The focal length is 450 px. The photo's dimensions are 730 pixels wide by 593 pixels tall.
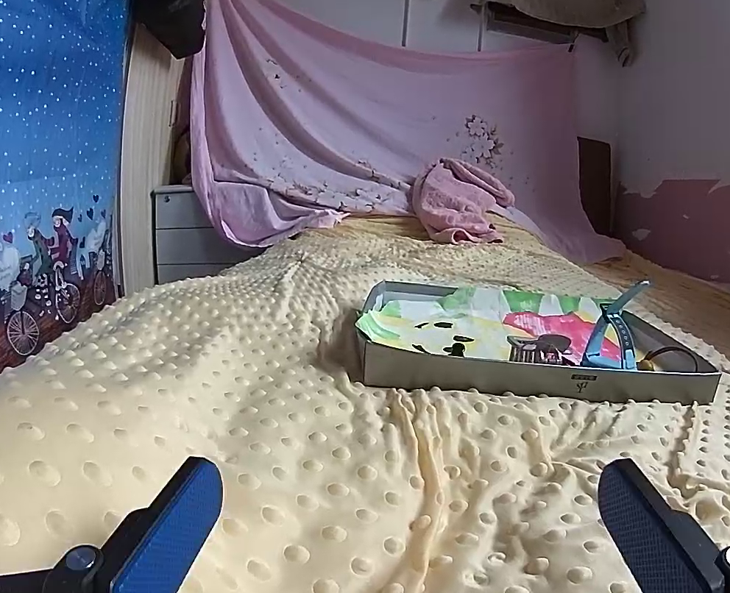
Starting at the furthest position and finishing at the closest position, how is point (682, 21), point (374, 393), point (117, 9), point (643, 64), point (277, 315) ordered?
point (643, 64)
point (682, 21)
point (117, 9)
point (277, 315)
point (374, 393)

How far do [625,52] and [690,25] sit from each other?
0.453 metres

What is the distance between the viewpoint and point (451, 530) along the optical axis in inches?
8.16

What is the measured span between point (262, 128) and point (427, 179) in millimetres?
653

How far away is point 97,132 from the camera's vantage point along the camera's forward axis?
0.969m

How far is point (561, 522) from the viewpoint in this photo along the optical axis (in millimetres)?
202

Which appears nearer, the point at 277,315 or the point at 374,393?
the point at 374,393

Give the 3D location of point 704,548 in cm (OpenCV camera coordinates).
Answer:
(6.1, 4.5, 5.5)

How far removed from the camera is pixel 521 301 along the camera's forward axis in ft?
1.875

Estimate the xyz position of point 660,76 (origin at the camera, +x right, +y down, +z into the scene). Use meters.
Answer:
(1.204, -0.971, 1.447)

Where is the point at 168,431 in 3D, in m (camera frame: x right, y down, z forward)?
(-0.096, 0.062, 0.196)

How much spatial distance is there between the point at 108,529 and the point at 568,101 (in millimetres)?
2201

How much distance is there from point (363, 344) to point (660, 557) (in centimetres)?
30.3

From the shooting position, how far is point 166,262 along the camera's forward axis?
4.986 ft

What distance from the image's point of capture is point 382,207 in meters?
1.512

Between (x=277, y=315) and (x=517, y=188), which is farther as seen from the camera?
(x=517, y=188)

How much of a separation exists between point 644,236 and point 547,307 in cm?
147.1

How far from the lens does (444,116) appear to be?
1.806 m

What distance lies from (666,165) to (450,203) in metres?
0.949

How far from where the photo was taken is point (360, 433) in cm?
27.8

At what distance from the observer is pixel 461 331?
509 mm

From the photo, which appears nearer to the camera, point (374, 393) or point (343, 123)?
point (374, 393)

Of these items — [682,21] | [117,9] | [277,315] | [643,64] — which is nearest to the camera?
[277,315]
